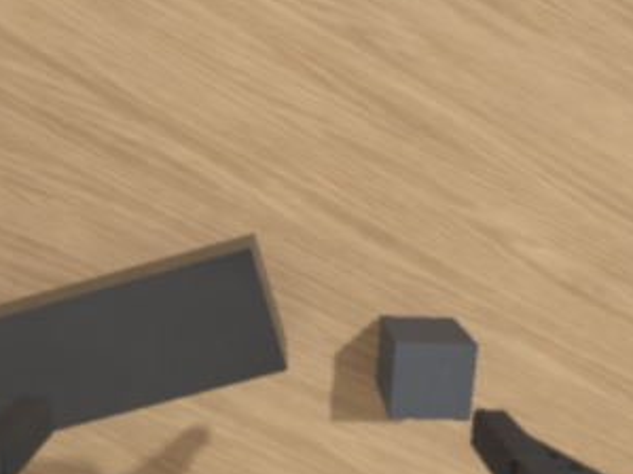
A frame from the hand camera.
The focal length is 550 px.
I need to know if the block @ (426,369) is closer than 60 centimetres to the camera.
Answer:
yes
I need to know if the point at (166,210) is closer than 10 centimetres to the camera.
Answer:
no
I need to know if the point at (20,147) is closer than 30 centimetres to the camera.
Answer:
yes
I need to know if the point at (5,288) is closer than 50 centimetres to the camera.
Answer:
yes
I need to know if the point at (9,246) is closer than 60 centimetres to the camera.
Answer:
yes
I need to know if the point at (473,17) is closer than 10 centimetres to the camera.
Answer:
no
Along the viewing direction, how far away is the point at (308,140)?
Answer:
26.0 centimetres
